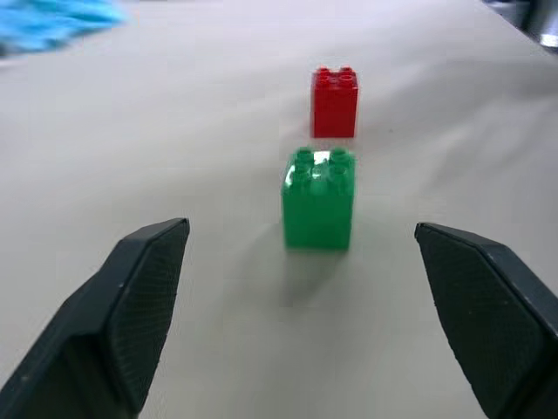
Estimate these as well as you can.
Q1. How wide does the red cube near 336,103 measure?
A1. 3.2 centimetres

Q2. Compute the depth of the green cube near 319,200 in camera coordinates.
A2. 16.0 centimetres

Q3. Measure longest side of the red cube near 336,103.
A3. 5.1 centimetres

